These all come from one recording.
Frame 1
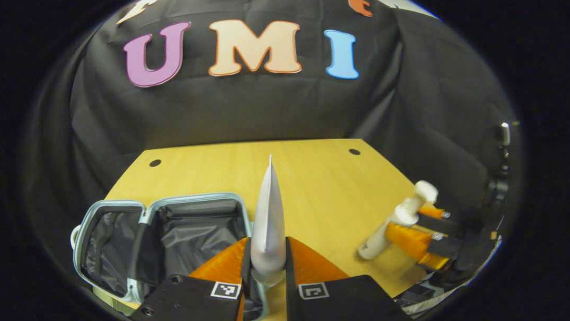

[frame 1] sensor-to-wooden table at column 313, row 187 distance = 485 mm
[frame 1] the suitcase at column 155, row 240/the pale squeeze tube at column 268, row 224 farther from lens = the suitcase
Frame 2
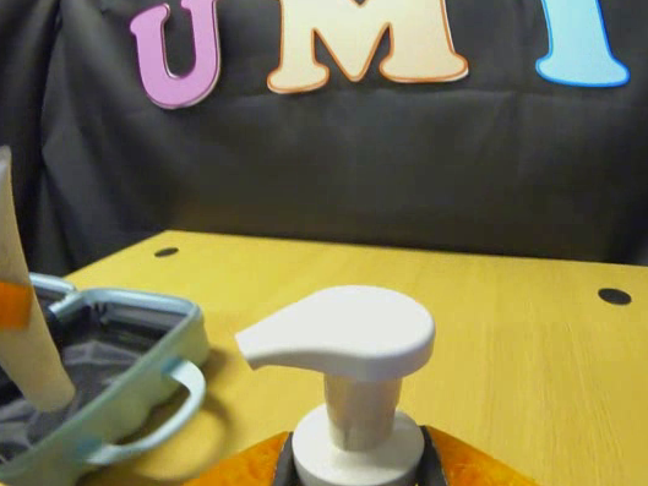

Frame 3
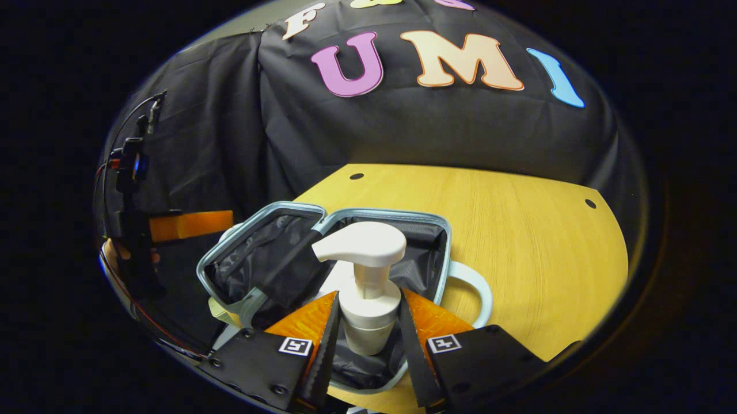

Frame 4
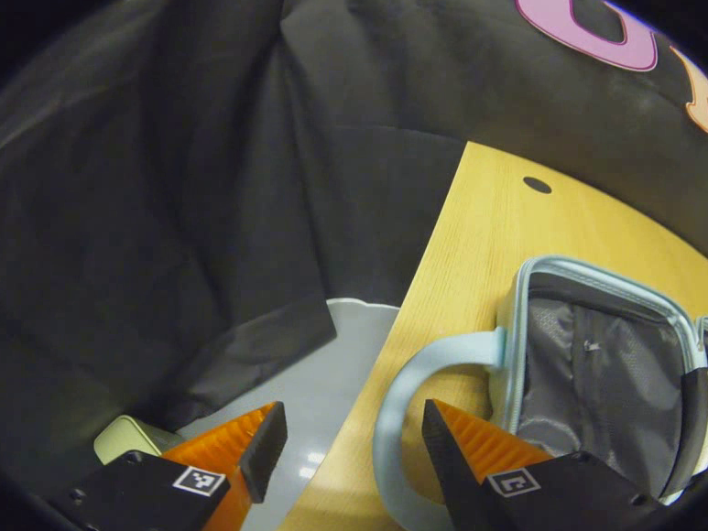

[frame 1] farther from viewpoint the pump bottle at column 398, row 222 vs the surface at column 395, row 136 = the surface at column 395, row 136
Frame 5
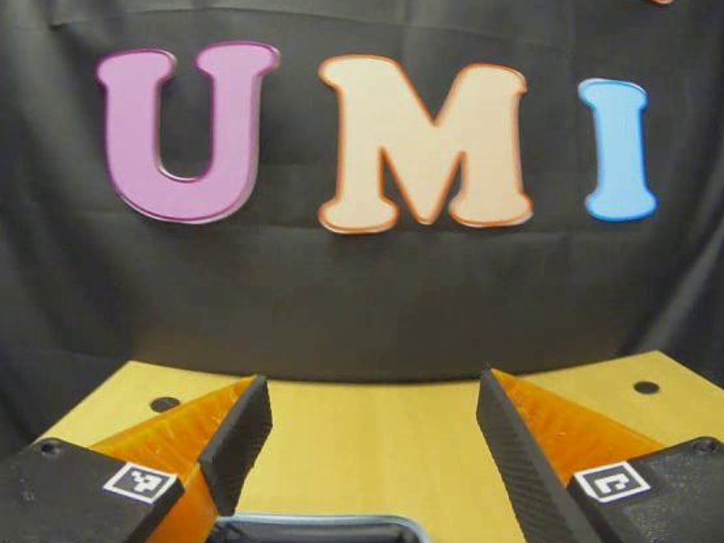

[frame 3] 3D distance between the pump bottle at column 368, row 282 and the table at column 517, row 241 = 366 mm
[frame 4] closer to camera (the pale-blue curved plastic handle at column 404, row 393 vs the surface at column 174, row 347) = the pale-blue curved plastic handle at column 404, row 393
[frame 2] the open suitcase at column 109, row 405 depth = 277 mm
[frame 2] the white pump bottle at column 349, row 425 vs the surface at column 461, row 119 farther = the surface at column 461, row 119
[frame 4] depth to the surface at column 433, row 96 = 463 mm
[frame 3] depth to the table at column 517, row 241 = 290 mm
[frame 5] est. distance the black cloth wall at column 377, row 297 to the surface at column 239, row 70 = 449 mm
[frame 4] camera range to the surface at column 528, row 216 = 345 mm
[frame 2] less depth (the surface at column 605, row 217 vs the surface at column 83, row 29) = the surface at column 605, row 217
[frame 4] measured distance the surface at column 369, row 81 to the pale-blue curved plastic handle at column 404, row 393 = 579 mm
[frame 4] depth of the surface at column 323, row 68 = 435 mm
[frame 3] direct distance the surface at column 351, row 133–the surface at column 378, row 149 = 134 mm
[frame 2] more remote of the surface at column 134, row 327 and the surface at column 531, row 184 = the surface at column 531, row 184
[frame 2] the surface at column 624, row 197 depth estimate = 567 mm
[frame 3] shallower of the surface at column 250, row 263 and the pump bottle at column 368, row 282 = the pump bottle at column 368, row 282
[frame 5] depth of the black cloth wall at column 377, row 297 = 673 mm
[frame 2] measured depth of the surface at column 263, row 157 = 782 mm
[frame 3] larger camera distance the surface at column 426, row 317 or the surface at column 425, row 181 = the surface at column 425, row 181
